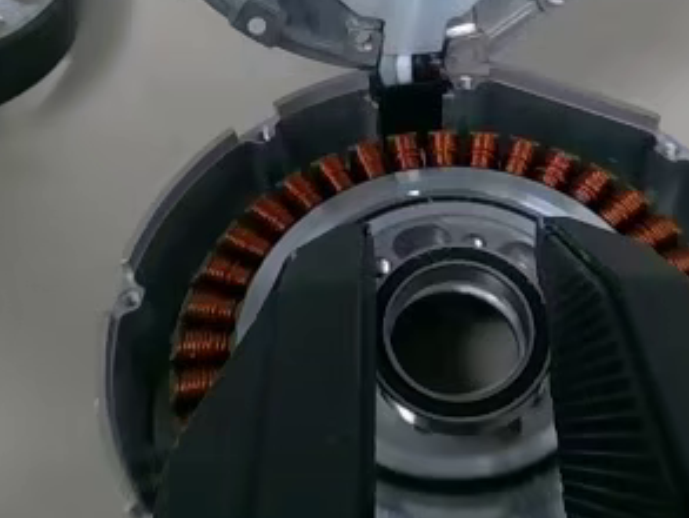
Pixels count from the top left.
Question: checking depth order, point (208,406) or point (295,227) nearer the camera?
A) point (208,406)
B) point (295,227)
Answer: A)

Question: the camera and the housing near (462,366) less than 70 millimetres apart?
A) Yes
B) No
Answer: B)

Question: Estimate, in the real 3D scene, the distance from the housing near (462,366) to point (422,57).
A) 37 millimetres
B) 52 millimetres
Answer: B)

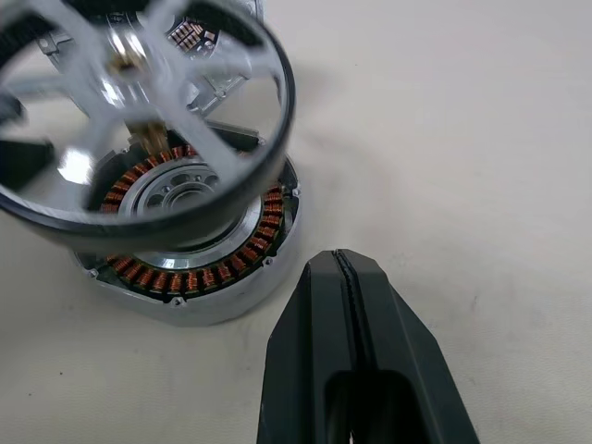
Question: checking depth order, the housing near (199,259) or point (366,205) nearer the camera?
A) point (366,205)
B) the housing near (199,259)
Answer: B)

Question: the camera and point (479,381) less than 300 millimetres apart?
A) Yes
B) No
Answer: A)

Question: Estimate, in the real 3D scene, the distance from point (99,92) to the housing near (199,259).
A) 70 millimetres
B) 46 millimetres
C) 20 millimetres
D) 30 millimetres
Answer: A)

